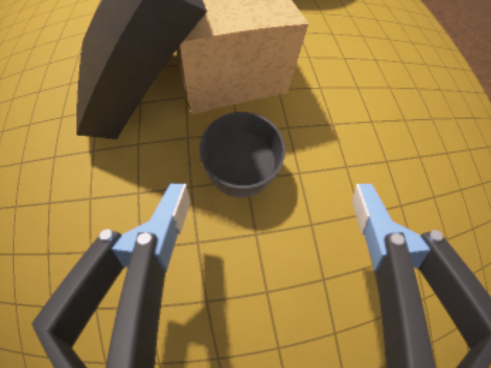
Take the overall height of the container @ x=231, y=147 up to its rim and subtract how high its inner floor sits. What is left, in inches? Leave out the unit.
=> 0.6
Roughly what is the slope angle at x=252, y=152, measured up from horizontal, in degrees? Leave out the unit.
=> 0
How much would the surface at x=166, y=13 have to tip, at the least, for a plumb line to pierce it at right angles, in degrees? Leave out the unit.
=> 90
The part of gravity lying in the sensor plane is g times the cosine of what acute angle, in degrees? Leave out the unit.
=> 70
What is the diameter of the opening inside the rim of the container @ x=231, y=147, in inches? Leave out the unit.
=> 1.5
